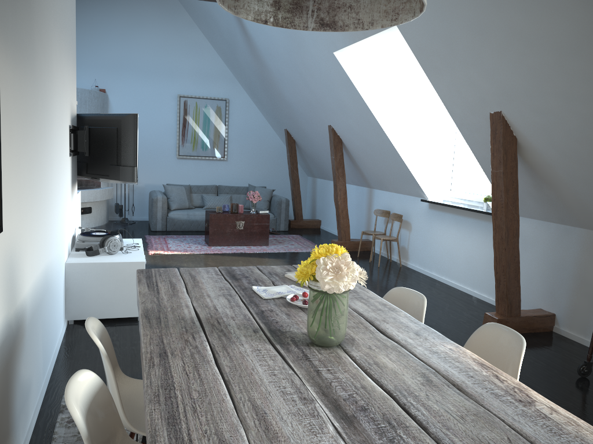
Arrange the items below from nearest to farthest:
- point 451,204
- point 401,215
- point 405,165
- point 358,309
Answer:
point 358,309 → point 451,204 → point 405,165 → point 401,215

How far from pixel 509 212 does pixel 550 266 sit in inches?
31.2

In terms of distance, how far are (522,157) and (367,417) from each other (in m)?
3.53

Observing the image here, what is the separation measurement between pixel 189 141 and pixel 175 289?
777 cm

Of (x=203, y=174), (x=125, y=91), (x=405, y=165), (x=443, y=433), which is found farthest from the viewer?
(x=203, y=174)

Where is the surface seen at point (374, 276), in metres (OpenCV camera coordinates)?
(0.96, 0.67, 6.26)

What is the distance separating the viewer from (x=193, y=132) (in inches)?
388

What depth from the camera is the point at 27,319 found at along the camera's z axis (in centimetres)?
249

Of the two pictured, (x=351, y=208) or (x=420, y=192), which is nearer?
(x=420, y=192)

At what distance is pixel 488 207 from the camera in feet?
17.5

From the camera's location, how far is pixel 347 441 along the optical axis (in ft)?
4.07

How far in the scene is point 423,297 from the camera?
251 cm

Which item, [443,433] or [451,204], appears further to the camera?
[451,204]

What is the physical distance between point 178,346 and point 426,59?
3.56 m

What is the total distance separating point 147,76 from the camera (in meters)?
9.48

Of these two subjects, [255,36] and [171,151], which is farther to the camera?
[171,151]

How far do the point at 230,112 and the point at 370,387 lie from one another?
9.04 metres

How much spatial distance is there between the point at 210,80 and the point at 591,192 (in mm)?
7535

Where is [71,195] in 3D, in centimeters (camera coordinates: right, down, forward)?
(-196, -23, 448)

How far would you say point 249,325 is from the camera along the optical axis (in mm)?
2012

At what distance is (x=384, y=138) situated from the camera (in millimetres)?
6262

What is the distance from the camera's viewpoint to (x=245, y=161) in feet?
33.7

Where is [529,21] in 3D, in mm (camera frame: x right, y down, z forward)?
(1466, -1262, 3231)
